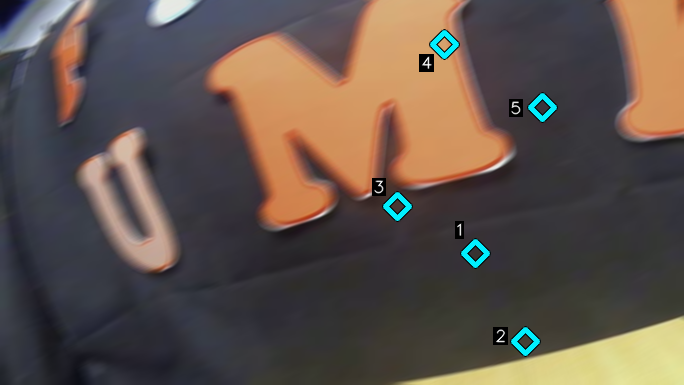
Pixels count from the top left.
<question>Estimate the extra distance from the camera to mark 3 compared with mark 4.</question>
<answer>around 75 mm</answer>
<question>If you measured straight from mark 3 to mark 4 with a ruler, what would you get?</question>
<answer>around 255 mm</answer>
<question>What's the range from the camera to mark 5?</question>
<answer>around 433 mm</answer>
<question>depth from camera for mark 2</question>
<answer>around 530 mm</answer>
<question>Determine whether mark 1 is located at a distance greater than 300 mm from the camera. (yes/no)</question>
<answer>yes</answer>
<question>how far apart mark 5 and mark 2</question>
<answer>around 425 mm</answer>
